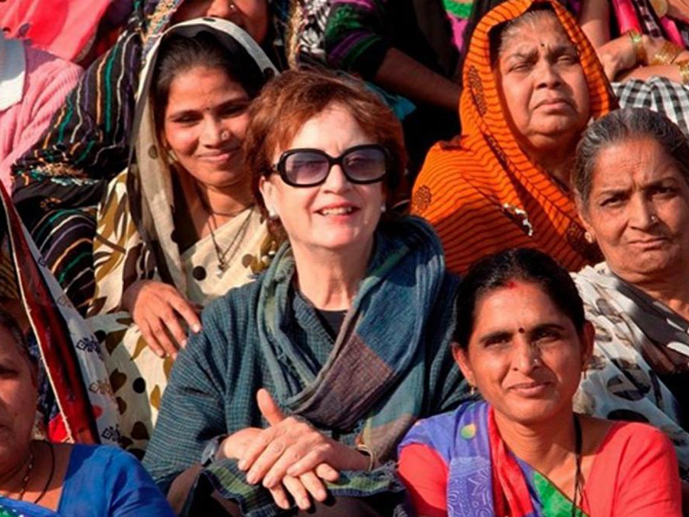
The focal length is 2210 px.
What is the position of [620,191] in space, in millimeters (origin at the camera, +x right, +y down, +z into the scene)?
(682, -165, 5450)

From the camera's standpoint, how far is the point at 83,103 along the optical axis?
21.2ft

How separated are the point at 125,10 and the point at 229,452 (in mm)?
2667

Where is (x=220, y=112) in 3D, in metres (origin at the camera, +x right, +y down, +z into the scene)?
(-0.34, -0.40, 6.06)

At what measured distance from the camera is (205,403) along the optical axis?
5.27 metres

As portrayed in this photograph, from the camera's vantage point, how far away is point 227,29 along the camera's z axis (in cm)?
615

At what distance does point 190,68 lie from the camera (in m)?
6.08

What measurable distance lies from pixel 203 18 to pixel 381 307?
135 centimetres

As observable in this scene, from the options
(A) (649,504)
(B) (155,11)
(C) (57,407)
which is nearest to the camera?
(A) (649,504)

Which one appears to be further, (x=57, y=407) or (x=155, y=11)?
(x=155, y=11)

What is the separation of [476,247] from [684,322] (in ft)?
2.89

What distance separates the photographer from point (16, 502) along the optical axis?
15.6 ft

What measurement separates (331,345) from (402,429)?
289mm

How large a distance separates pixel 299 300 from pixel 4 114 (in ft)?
5.90

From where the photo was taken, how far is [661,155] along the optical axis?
543 cm

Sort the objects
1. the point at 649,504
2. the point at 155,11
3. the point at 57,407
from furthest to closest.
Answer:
1. the point at 155,11
2. the point at 57,407
3. the point at 649,504

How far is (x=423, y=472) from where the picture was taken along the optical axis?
16.0ft

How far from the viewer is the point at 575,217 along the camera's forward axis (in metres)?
6.19

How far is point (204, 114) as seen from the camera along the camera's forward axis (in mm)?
6060

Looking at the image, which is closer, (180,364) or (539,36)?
(180,364)

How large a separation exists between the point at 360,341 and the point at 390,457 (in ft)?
0.95

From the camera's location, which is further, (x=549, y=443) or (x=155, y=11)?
(x=155, y=11)

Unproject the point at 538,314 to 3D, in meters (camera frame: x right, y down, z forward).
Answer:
(0.43, 0.12, 4.85)
